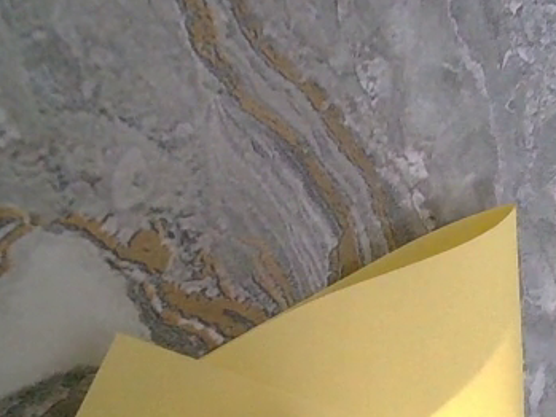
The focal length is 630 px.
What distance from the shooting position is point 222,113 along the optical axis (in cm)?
7.6

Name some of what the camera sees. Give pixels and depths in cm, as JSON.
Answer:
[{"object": "layered paper plane", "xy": [415, 355], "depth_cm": 9.8}]

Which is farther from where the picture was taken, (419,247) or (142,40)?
(419,247)

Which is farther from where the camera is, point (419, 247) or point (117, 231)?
point (419, 247)

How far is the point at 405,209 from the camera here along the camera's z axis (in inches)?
3.85

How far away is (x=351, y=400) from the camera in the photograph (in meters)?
0.092

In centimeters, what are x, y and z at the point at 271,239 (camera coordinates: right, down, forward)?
(-0.1, 0.4, 8.2)

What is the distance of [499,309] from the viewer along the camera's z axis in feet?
0.354

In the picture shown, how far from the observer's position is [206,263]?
7.7 centimetres

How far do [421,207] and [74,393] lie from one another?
0.194 feet

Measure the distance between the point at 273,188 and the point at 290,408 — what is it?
0.030 m

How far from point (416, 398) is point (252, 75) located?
0.058m

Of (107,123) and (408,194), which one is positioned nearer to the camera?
(107,123)

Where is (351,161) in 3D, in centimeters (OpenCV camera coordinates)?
(1.0, -0.7, 9.0)

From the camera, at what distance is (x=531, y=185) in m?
0.119

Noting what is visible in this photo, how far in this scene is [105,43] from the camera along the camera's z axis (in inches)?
2.63

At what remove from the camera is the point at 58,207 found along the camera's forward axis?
65 mm

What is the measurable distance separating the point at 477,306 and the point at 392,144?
3.3 centimetres
